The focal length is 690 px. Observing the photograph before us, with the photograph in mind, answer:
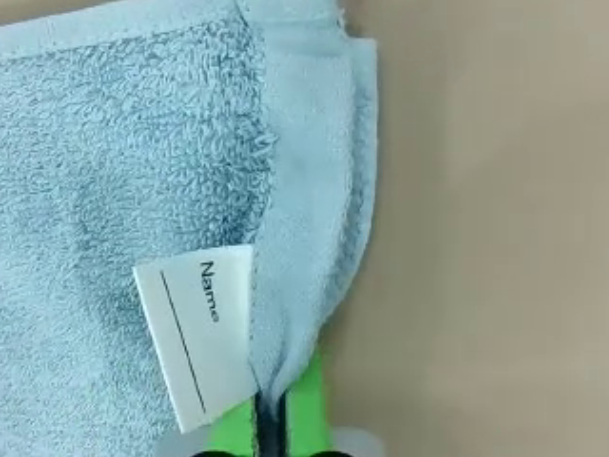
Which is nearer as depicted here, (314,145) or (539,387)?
(314,145)

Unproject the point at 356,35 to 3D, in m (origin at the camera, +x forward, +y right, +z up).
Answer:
(0.131, 0.011, 0.037)

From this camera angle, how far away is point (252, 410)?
12.2cm

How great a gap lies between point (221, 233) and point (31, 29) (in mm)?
58

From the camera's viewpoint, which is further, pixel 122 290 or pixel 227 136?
pixel 122 290

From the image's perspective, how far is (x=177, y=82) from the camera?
0.127m

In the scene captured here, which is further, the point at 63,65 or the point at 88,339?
the point at 88,339

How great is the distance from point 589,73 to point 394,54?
41mm

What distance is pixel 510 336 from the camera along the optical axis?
15.2cm

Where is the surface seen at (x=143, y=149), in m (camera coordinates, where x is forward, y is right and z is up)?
(0.133, -0.032, 0.015)

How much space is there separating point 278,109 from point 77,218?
5.3 centimetres

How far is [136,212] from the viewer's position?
139 mm

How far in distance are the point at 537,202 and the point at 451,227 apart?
0.063 ft

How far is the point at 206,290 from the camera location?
132 mm

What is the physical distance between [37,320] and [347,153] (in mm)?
84

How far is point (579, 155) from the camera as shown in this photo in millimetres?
137

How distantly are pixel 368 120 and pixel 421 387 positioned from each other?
0.066 metres

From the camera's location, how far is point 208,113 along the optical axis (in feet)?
0.416

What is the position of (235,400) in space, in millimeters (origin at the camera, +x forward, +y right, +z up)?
(134, -13, -34)

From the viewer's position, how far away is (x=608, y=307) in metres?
0.148

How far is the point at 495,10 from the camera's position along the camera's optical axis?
0.128 m
